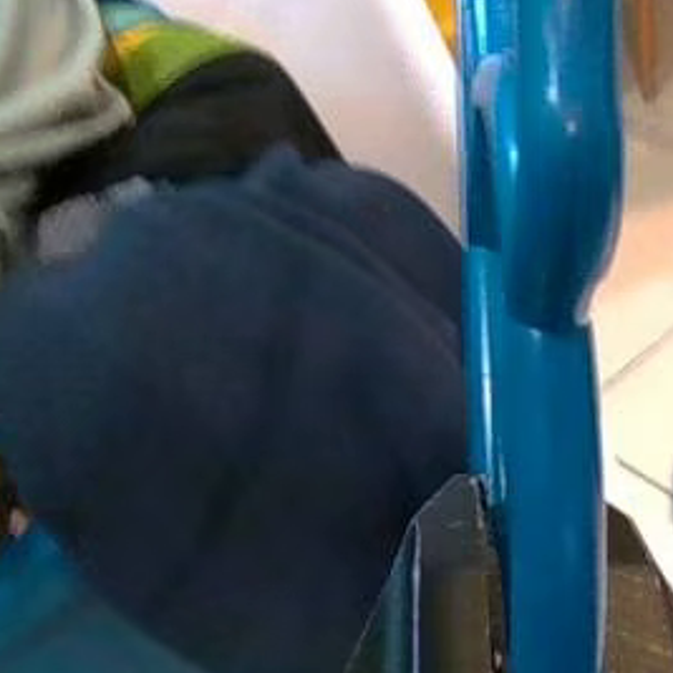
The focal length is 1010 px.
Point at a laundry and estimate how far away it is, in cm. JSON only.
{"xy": [228, 434], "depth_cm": 21.6}
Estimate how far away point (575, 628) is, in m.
0.07
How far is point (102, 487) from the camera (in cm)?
20.8
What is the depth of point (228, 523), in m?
0.22
